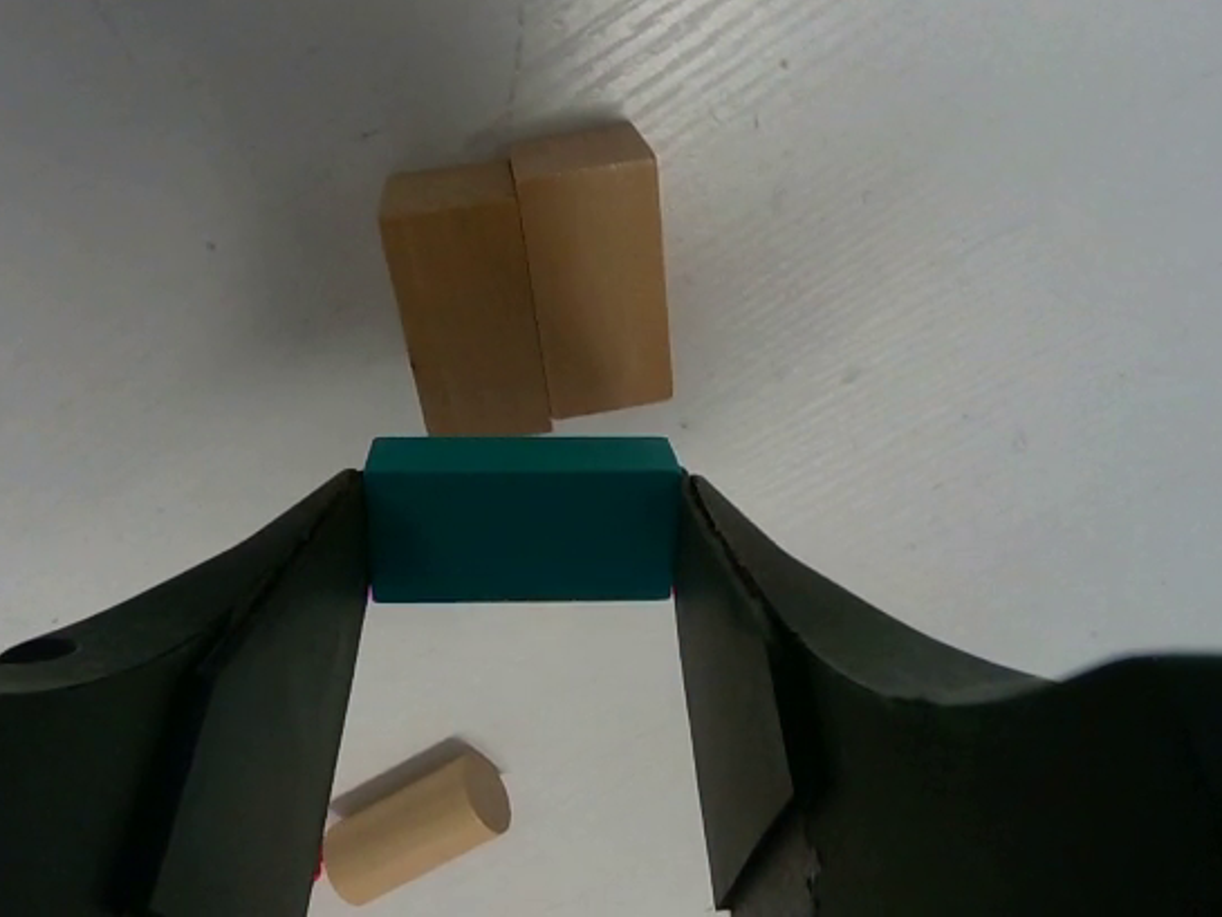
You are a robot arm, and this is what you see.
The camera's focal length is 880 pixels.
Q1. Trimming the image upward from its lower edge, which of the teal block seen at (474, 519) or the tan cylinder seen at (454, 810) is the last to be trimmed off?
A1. The teal block.

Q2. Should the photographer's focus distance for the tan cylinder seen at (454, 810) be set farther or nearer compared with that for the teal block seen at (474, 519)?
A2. Farther.

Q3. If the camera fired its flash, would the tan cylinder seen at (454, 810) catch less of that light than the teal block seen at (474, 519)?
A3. Yes.

